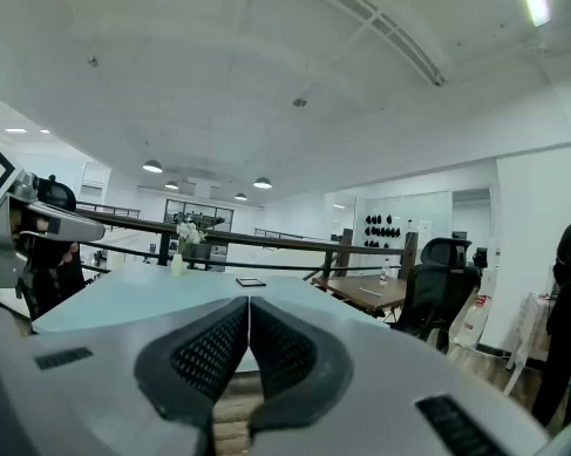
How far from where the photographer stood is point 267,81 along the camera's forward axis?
2.37m

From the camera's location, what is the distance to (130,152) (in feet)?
11.89

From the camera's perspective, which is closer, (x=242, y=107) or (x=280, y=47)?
(x=280, y=47)

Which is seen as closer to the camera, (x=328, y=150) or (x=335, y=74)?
(x=335, y=74)

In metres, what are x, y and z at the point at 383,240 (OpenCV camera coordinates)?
(2.709, 0.387, 4.736)

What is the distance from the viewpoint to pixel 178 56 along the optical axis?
1597 mm

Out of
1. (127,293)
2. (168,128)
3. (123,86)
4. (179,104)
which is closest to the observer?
(127,293)

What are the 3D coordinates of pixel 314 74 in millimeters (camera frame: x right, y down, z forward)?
(567, -2390, 2233)

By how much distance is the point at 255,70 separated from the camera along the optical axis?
2.13 m

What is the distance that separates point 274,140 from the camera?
4.10m

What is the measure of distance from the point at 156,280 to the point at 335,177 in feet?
12.52

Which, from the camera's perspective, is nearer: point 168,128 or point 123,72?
point 123,72

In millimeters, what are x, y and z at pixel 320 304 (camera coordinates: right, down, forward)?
(180, 378, 869)

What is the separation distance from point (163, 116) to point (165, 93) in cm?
77.1

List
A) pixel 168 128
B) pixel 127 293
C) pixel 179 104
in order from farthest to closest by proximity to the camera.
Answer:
1. pixel 168 128
2. pixel 179 104
3. pixel 127 293

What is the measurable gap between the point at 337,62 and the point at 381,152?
1.67 meters

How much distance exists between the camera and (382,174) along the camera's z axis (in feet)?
9.46

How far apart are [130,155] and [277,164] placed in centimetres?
458.1

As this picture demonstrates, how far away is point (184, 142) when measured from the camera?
3950mm

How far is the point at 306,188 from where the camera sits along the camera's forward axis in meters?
4.65

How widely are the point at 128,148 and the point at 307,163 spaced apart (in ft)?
16.68

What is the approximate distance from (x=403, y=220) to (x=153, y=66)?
6.18m

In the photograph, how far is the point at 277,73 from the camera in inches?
87.00
